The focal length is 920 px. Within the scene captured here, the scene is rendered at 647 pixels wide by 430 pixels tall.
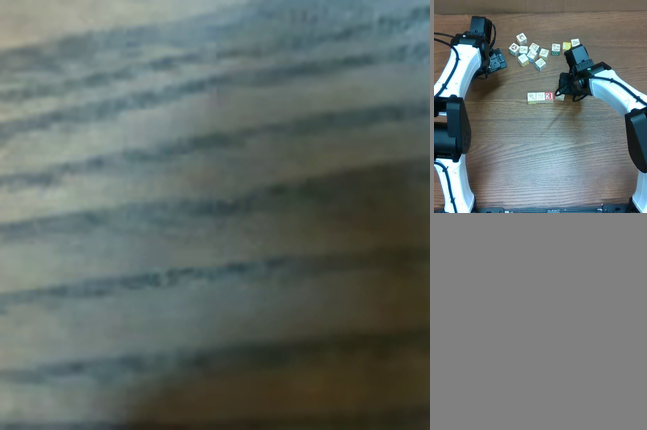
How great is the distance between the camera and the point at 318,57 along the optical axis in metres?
0.113

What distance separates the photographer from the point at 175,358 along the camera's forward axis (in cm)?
11.6

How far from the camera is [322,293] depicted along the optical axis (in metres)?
0.113

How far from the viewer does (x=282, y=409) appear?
0.114 metres

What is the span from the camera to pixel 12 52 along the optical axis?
4.66 inches

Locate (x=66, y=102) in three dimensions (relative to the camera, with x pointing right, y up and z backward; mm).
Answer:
(-19, 14, -118)

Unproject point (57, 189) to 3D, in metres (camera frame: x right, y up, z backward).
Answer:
(-0.021, 0.003, -0.118)

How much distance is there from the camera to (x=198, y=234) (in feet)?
0.379

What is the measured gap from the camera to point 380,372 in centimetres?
11.3

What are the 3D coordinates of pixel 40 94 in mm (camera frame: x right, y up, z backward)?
(-23, 15, -118)

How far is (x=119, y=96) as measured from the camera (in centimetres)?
11.6

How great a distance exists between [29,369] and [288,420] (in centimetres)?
3.5

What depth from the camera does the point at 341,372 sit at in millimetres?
113

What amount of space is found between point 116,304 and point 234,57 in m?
0.034
